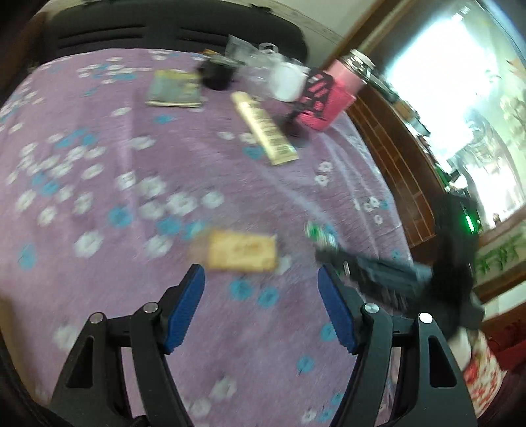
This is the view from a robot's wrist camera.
Operator: If the robot picked up the yellow biscuit packet, which way would it have to carry it in the image to reach the cream tube, down or up?
Robot: Up
Operator: Does moving the yellow biscuit packet to where the cream tube is mean moving it farther from the camera or closer to the camera?
Robot: Farther
